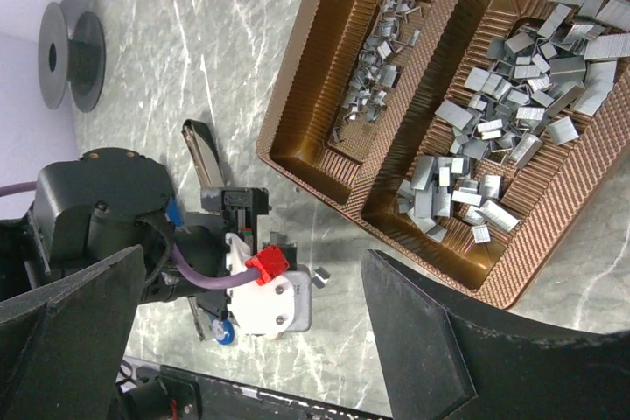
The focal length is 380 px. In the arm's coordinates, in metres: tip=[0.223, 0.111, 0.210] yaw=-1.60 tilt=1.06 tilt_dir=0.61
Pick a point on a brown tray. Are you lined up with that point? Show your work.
Brown tray: at (330, 28)
Going straight down, the gripper lands at: (452, 216)
Gap right in the image ≈ -0.100 m
Gap up in the image ≈ 0.156 m
Image right, in the arm's axes = (cos(yaw), sin(yaw)) = (cos(-1.60), sin(-1.60)) = (-0.029, -1.000)
Image up, in the arm's axes = (-sin(yaw), cos(yaw)) = (1.000, -0.029)
Move = gap right × image right + gap up × image up = -0.100 × (-0.029, -1.000) + 0.156 × (1.000, -0.029) = (0.159, 0.095) m
Target = tip + move = (0.223, 0.111) + (0.159, 0.095) = (0.382, 0.206) m
Length of the move = √(0.159² + 0.095²) = 0.185 m
Lined up (within 0.02 m)? 0.185 ≥ 0.02, so no
